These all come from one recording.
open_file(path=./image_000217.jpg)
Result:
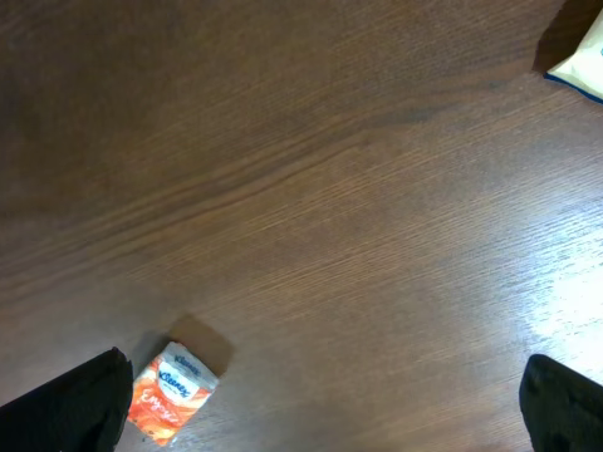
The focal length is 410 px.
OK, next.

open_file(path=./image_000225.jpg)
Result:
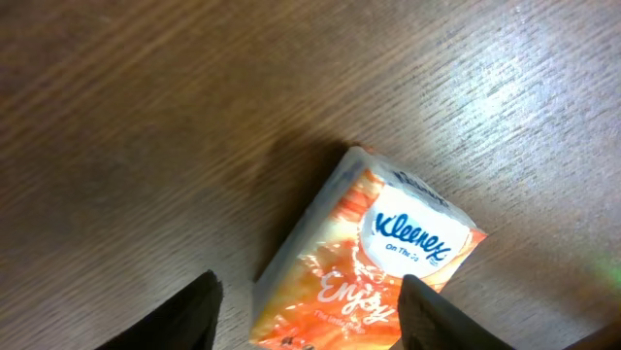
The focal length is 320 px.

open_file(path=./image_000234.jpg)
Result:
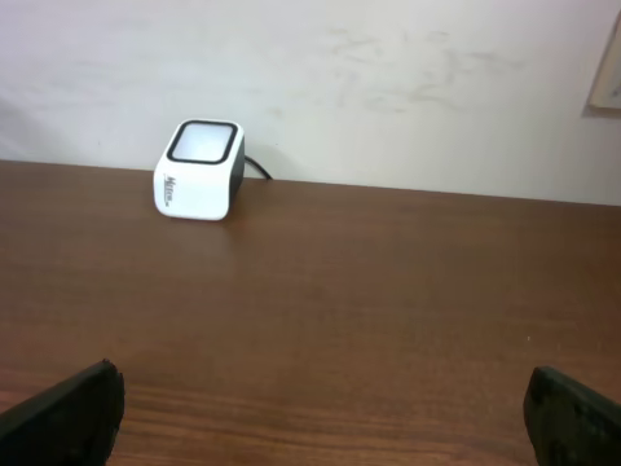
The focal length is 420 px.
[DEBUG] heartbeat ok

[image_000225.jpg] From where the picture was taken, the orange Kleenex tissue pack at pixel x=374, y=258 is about 100 mm away.
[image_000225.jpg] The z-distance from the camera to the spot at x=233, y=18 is 90 mm.
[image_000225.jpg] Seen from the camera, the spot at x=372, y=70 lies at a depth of 103 mm.
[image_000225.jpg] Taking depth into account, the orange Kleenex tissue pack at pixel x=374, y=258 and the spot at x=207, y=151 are 64 mm apart.
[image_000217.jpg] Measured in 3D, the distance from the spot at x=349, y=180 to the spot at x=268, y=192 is 61 mm.
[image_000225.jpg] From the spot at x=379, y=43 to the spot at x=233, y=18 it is 46 mm.
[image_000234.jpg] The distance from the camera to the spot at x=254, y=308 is 375 mm.
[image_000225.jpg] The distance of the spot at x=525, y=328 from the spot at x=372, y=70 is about 174 mm.
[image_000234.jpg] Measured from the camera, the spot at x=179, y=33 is 550 mm away.
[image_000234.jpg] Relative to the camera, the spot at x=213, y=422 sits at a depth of 276 mm.
